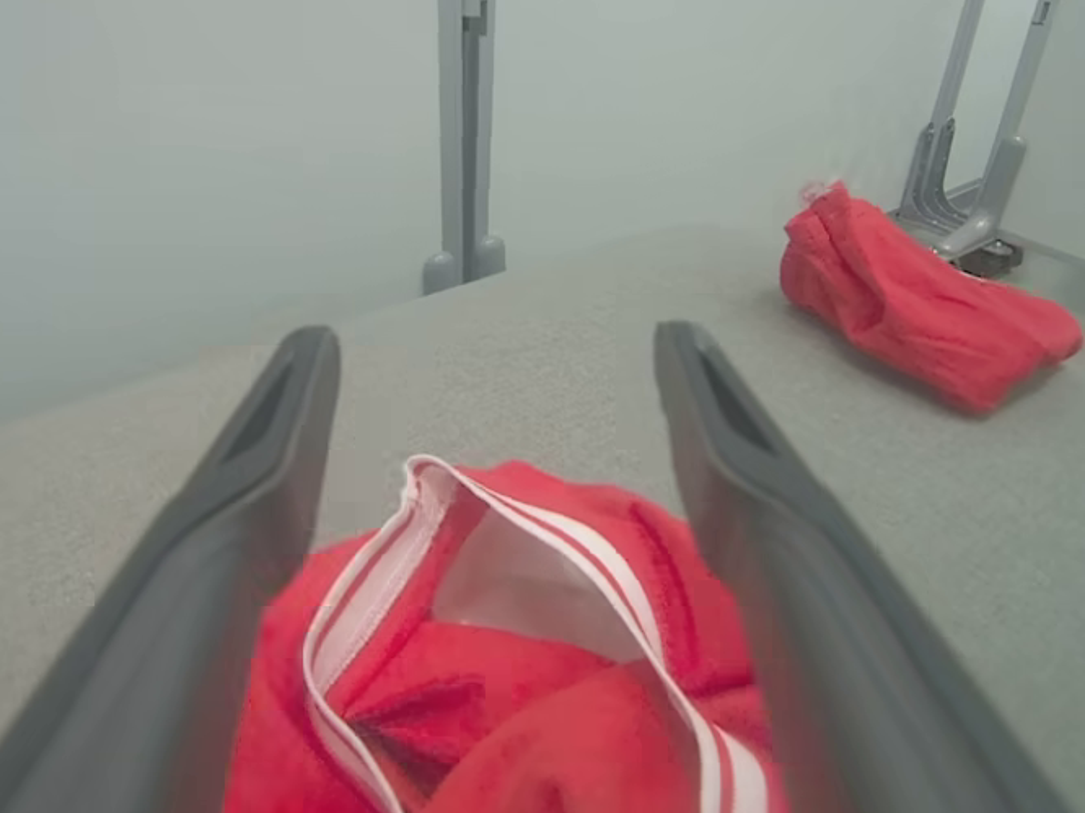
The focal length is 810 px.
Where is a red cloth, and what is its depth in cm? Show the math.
Position in the image: (948, 325)
Edges: (787, 234), (1035, 371)
Span in pixels = √((1035 - 787)² + (371 - 234)²) = 283 px
True span ≈ 14.8 cm
Distance = focal length × true span / span in pixels = 810 × 14.8 / 283 = 42.4 cm
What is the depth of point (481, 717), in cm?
20.4
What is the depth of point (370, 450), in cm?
37.5
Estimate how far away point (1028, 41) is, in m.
1.20
